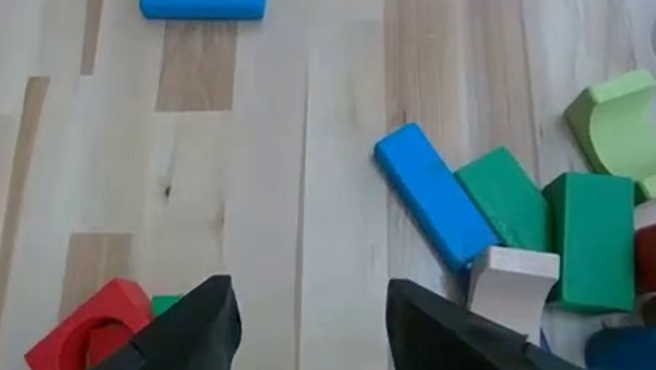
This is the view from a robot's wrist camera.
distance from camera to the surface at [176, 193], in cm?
28.5 cm.
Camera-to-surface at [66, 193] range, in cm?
28.7 cm.
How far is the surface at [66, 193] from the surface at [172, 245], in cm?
7.4 cm.
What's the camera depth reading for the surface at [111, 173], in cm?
28.9 cm.
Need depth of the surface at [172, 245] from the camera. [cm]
27.6 cm.
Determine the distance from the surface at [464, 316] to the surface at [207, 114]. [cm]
24.0 cm.
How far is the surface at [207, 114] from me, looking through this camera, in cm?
29.9 cm.
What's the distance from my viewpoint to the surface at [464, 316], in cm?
8.7 cm.
